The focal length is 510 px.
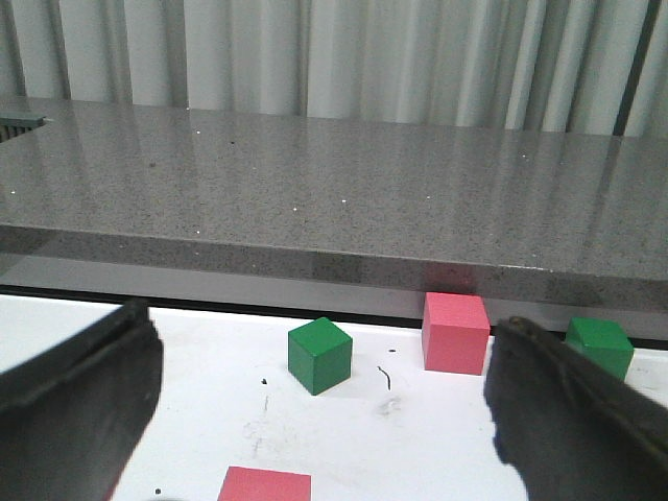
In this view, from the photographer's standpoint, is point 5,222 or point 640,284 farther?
point 5,222

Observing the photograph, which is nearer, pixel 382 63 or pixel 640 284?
pixel 640 284

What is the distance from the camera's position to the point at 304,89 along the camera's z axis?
1164 mm

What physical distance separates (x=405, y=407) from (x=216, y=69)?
0.883m

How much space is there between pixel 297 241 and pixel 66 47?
888 mm

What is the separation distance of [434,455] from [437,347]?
0.114 metres

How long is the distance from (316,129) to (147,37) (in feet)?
1.412

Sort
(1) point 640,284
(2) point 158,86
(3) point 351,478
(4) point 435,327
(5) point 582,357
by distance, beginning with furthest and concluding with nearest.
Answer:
(2) point 158,86, (1) point 640,284, (4) point 435,327, (3) point 351,478, (5) point 582,357

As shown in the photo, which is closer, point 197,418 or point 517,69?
point 197,418

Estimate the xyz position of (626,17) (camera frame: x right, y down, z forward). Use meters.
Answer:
(0.567, -0.408, 1.001)

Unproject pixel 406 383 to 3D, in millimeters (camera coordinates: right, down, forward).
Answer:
(73, 159, 523)

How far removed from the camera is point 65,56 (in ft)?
3.899

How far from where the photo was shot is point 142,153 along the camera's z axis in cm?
86.0

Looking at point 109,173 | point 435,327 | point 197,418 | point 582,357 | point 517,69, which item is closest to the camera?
point 582,357

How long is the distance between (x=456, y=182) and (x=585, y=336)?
0.335 m

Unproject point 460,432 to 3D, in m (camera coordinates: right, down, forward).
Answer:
(0.114, 0.186, 0.467)

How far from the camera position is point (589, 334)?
0.532 m

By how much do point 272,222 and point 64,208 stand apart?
0.267 meters

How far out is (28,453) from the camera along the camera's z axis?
6.6 centimetres

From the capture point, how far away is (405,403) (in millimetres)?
497

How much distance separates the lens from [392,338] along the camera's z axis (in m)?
0.588

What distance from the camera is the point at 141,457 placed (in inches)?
16.94

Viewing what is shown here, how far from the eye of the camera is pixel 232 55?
113.3cm
